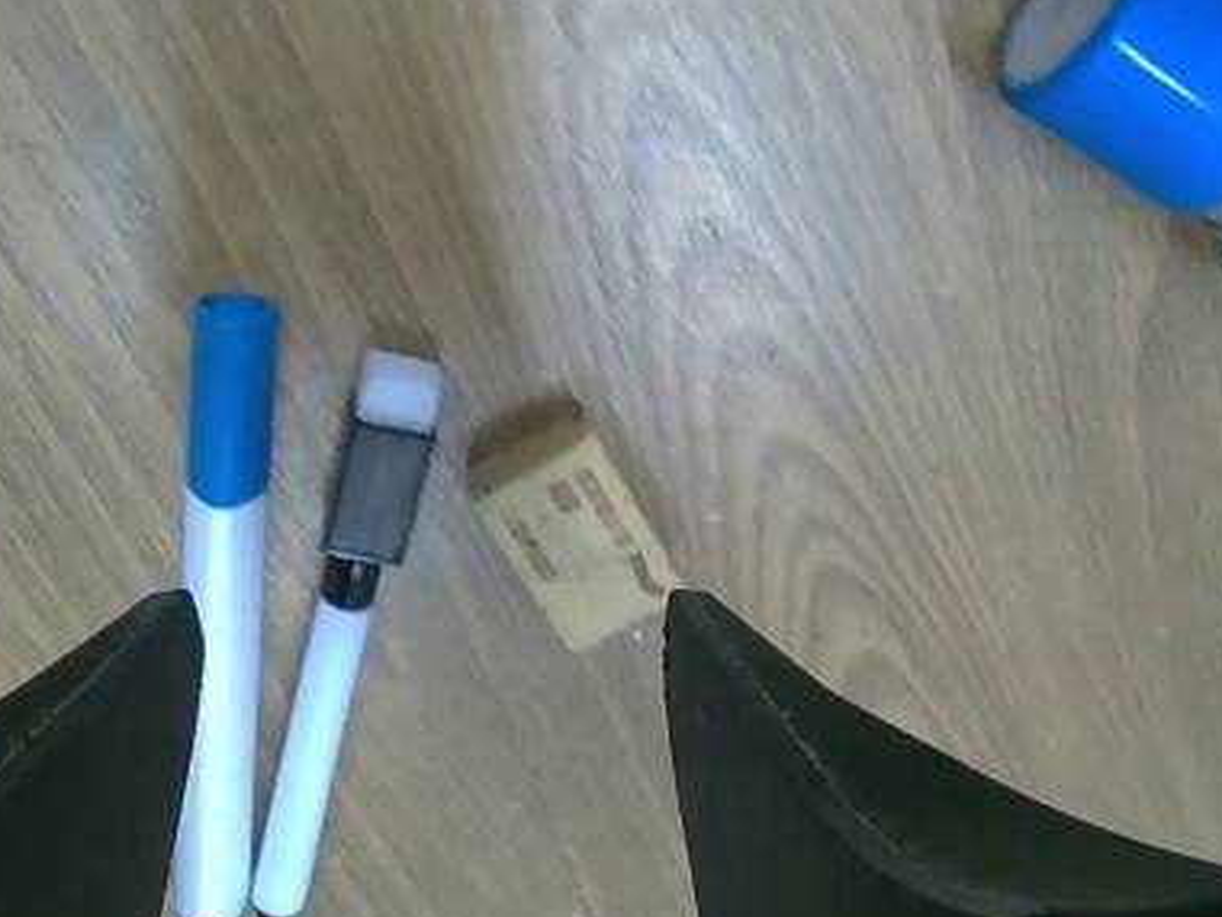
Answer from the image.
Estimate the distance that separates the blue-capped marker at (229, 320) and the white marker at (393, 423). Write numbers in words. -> three centimetres
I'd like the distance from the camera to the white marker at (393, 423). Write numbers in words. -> nineteen centimetres
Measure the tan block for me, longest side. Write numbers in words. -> three centimetres
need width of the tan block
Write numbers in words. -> two centimetres
